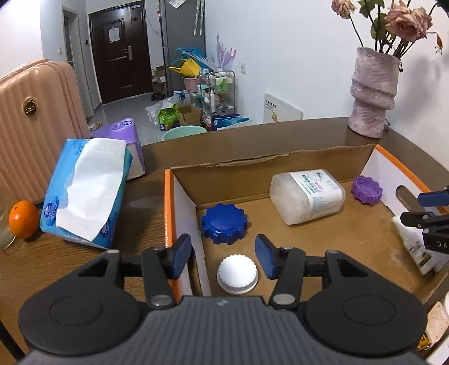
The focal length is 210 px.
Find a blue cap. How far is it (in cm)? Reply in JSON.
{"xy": [225, 223], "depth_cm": 23.1}
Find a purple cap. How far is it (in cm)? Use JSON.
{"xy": [367, 190], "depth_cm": 26.1}
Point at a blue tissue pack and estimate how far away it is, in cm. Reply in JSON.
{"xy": [56, 194], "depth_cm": 19.4}
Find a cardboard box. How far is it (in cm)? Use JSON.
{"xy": [364, 232], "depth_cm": 22.8}
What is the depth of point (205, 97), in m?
1.903
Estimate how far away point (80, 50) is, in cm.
238.4
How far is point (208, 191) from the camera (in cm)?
25.9
